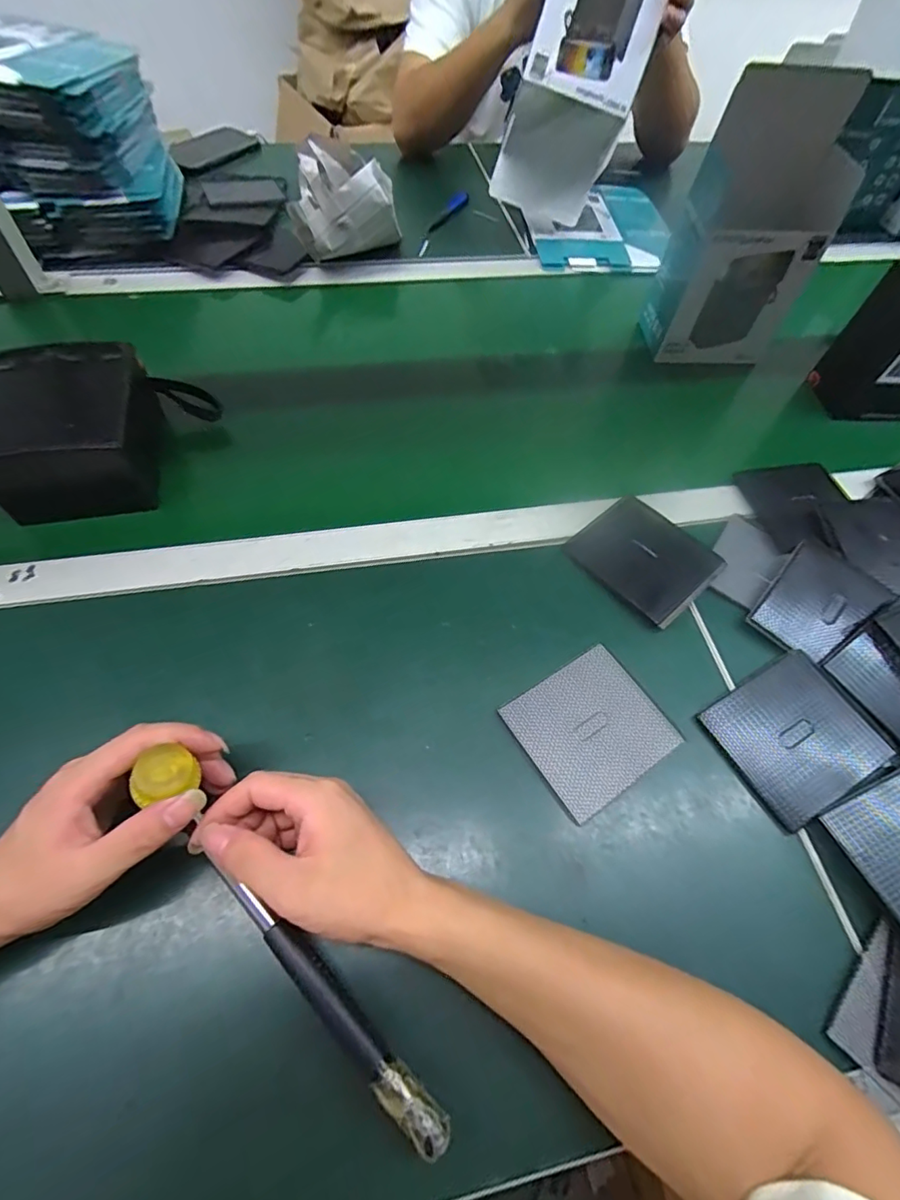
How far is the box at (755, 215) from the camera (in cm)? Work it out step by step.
Edge pixels: (825, 67), (700, 364)
Real size ≈ 34.8 cm
Size in pixels = sqrt((825 - 700)^2 + (364 - 67)^2) = 322 px
Focal length ≈ 530 px
Depth = focal length * real size / size in pixels = 530 * 34.8 / 322 = 57.3 cm
